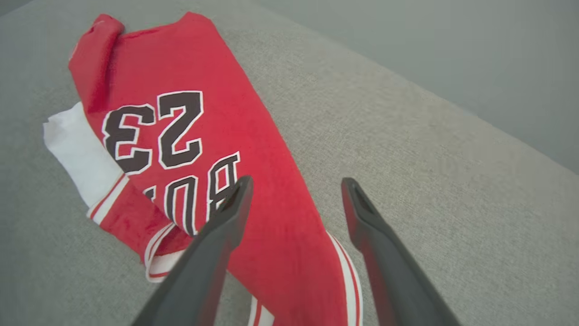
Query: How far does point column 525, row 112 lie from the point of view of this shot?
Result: 40.5cm.
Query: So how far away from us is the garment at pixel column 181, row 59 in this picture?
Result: 24.6cm.
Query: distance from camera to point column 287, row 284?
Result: 14.0cm.
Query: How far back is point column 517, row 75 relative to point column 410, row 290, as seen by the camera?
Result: 31.5cm.
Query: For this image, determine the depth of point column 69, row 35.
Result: 28.7cm.
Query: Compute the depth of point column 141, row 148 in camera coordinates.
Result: 19.4cm.
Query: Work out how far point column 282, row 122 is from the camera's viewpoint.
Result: 24.0cm.
